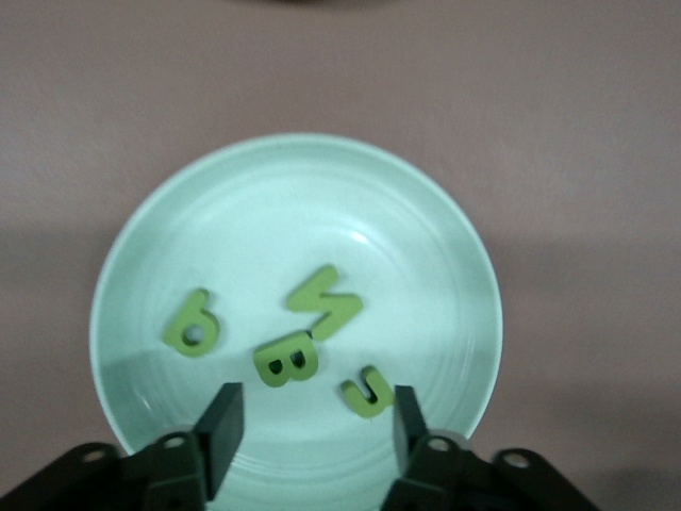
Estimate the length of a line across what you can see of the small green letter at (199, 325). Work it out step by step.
Physical size ≈ 2.2 cm
Edges: (179, 312), (217, 337)
Size in pixels = √((217 − 179)² + (337 − 312)²) = 45 px
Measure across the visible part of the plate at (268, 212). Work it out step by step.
Physical size ≈ 19.4 cm
Edges: (90, 322), (501, 322)
Size in pixels = 501 − 90 = 411 px
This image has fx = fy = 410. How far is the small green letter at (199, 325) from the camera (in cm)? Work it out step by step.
Distance from the camera = focal length × physical size ÷ size in pixels = 410 × 2.2 ÷ 45 = 20.0 cm
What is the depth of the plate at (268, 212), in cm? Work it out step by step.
Distance from the camera = focal length × physical size ÷ size in pixels = 410 × 19.4 ÷ 411 = 19.4 cm
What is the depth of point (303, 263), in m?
0.213
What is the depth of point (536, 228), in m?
0.233
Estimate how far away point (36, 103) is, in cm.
19.5
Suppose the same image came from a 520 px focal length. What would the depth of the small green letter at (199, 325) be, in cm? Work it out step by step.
Distance from the camera = focal length × physical size ÷ size in pixels = 520 × 2.2 ÷ 45 = 25.4 cm
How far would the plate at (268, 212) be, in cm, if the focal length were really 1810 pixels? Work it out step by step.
Distance from the camera = focal length × physical size ÷ size in pixels = 1810 × 19.4 ÷ 411 = 85.4 cm
